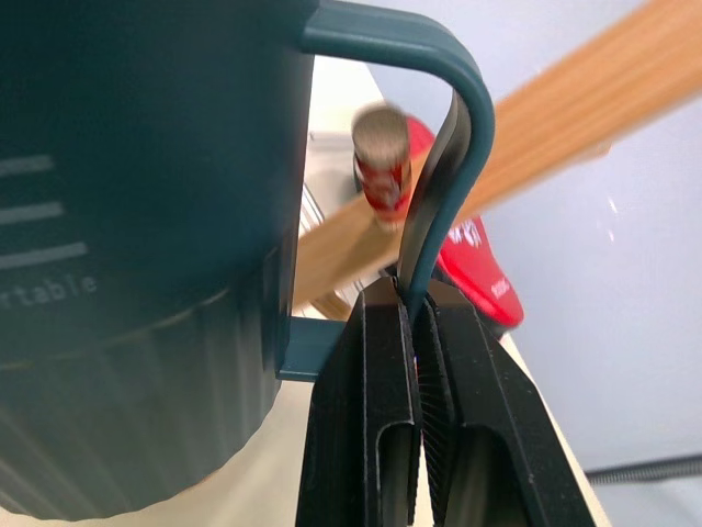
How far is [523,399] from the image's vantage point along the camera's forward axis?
6.1cm

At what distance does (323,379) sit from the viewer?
0.067 meters

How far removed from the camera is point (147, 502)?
4.07 inches

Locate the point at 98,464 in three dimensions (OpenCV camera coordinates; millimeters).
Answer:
(-48, 39, 83)

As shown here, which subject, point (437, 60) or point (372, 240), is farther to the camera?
point (372, 240)

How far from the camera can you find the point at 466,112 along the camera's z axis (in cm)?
6.4

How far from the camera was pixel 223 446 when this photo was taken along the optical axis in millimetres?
104

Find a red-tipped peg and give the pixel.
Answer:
(382, 159)

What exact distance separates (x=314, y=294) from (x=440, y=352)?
0.103 metres

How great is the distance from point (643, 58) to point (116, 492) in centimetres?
15.8

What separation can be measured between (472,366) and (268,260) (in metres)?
0.038

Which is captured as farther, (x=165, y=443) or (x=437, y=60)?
(x=165, y=443)

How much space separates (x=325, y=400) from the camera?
0.206 feet

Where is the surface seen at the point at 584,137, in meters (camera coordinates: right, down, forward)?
(0.063, -0.033, 0.114)

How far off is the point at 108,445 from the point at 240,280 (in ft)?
0.137

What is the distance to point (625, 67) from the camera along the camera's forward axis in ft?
0.350

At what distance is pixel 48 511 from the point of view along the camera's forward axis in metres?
0.091

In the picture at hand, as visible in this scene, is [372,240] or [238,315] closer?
[238,315]
